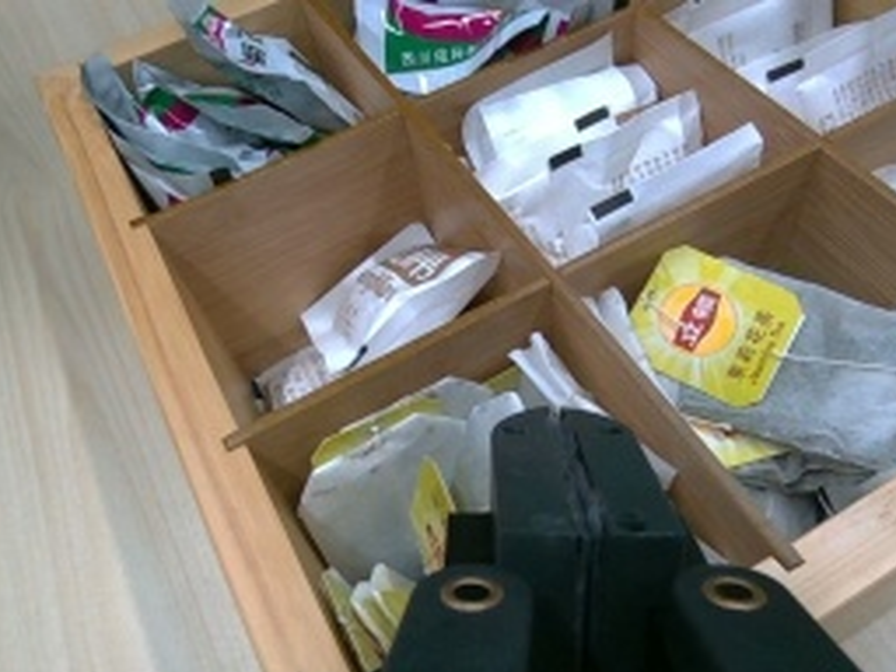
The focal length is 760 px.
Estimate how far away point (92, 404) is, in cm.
24.5
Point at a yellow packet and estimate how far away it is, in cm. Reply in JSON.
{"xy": [715, 320], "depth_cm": 15.9}
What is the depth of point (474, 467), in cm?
15.4
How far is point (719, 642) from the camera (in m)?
0.065
